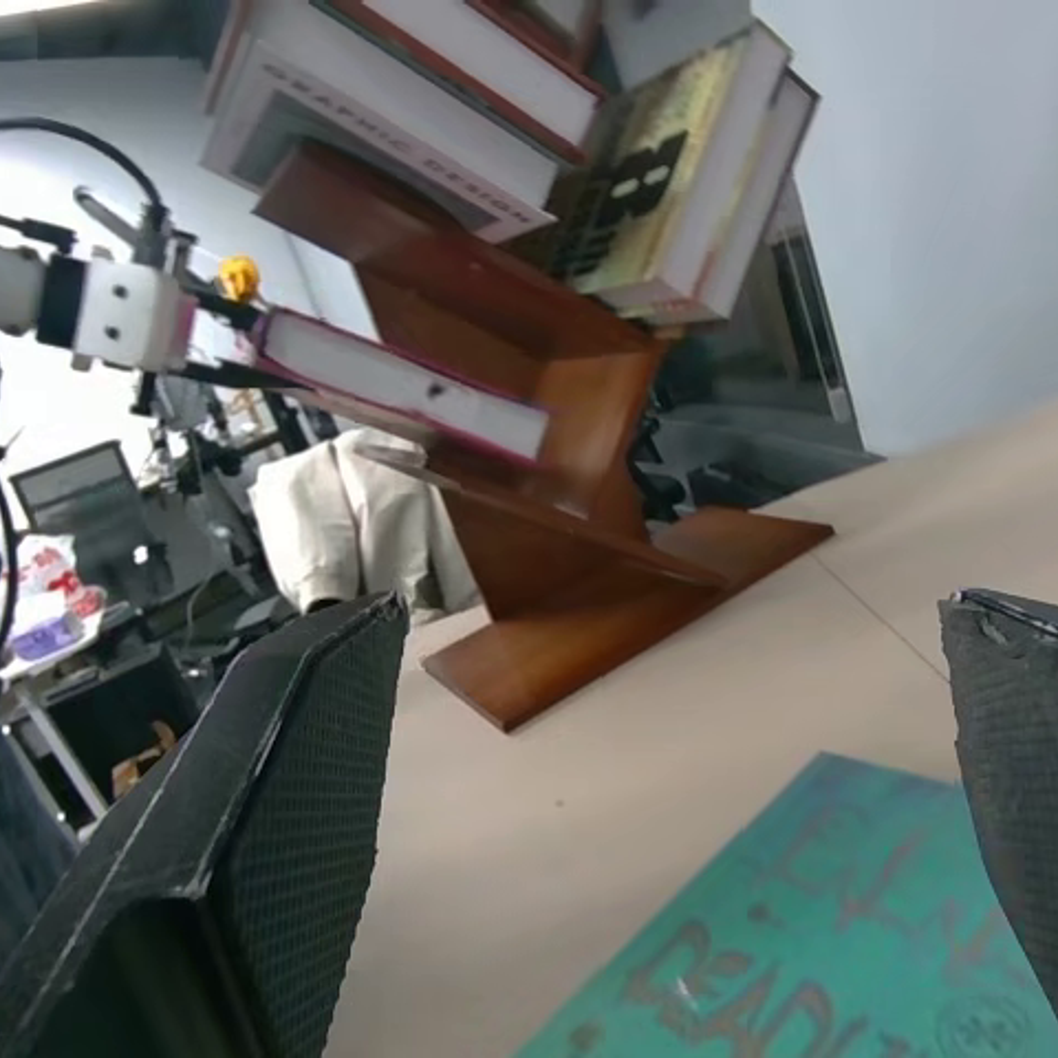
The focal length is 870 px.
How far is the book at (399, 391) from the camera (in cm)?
46.9
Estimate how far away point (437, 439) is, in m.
0.51
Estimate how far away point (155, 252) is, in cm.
43.9
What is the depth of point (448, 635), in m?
0.77
